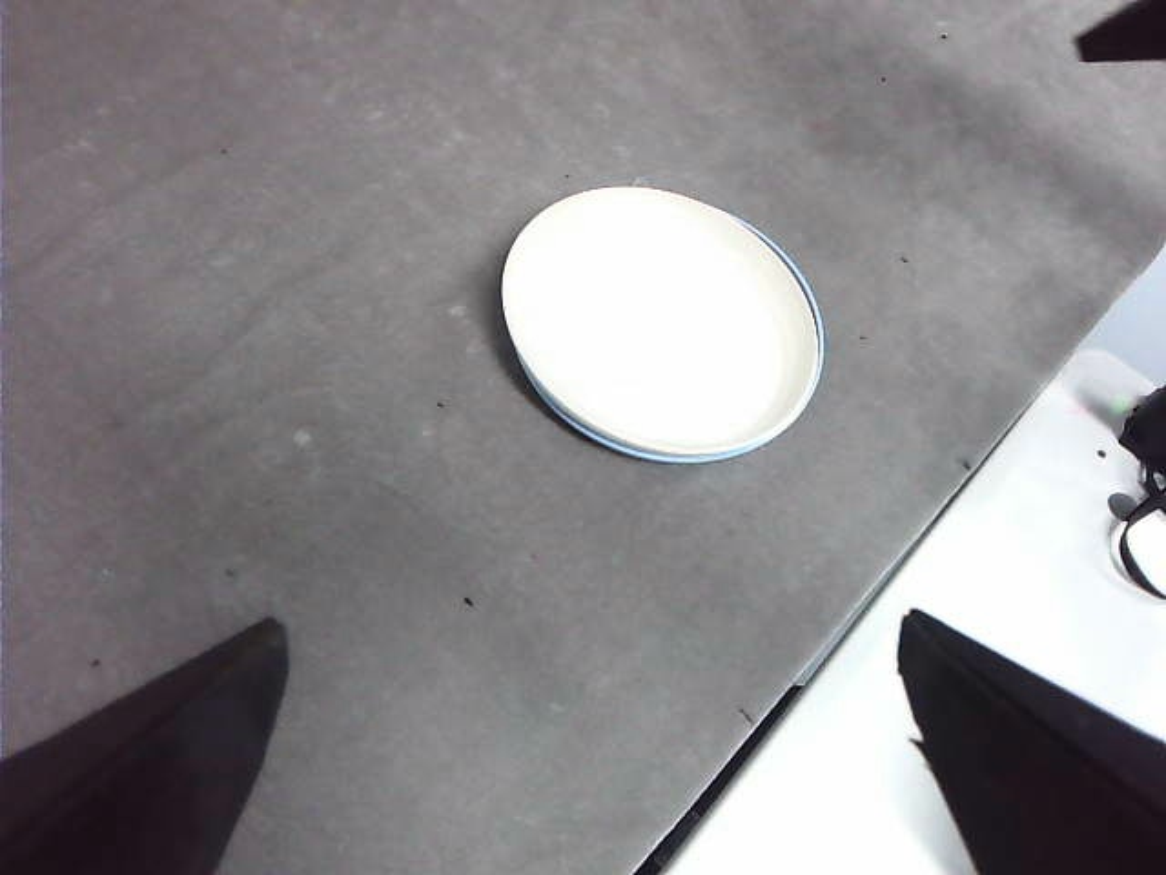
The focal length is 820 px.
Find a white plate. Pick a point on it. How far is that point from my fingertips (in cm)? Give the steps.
Where the fingertips would meet: pixel (603, 637), depth ≈ 12.3 cm
White plate: pixel (665, 329), depth ≈ 53.2 cm
Forward = object depth - fingertip depth = 53.2 - 12.3 = 40.9 cm
Right of the fingertips ≈ 4.4 cm
Down from the fingertips ≈ -10.0 cm
Distance = sqrt(forward^2 + right^2 + down^2) = sqrt(40.9^2 + 4.4^2 + (-10.0)^2) = 42.3 cm
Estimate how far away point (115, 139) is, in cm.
55.3
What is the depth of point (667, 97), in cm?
64.3
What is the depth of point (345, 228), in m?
0.55
